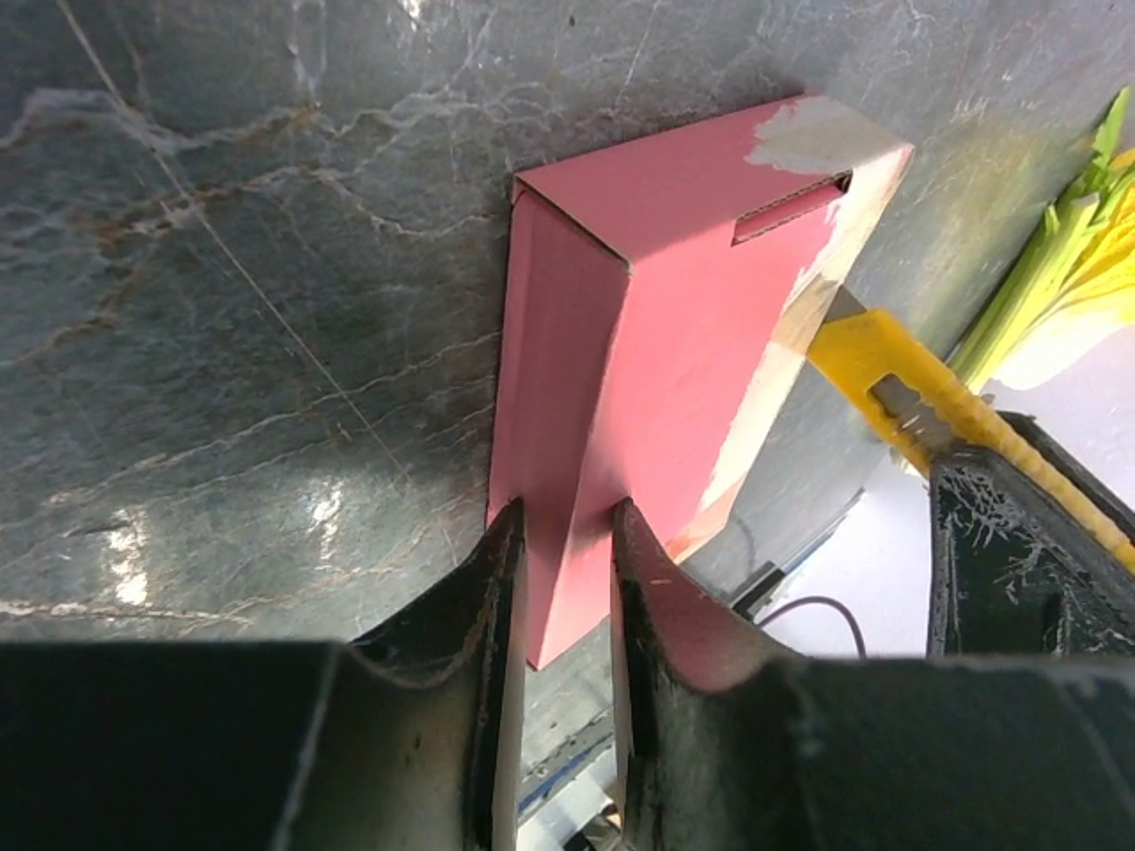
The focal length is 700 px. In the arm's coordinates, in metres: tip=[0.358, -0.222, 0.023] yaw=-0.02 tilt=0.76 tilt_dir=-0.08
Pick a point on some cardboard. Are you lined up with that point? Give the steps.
Cardboard: at (657, 320)
Spot straight below the gripper: (567, 517)
Offset right in the picture ≈ 0.010 m
Offset up in the picture ≈ 0.057 m
Picture right, in the arm's axes = (cos(yaw), sin(yaw)) = (cos(-0.02), sin(-0.02)) = (1.000, -0.020)
Picture up, in the arm's axes = (-sin(yaw), cos(yaw)) = (0.020, 1.000)
Move = offset right * picture right + offset up * picture up = 0.010 * (1.000, -0.020) + 0.057 * (0.020, 1.000) = (0.011, 0.057) m
New position = tip + move = (0.358, -0.222) + (0.011, 0.057) = (0.369, -0.165) m
Distance to move = sqrt(0.011^2 + 0.057^2) = 0.058 m
Lined up (within 0.02 m)? 0.058 >= 0.02, so no
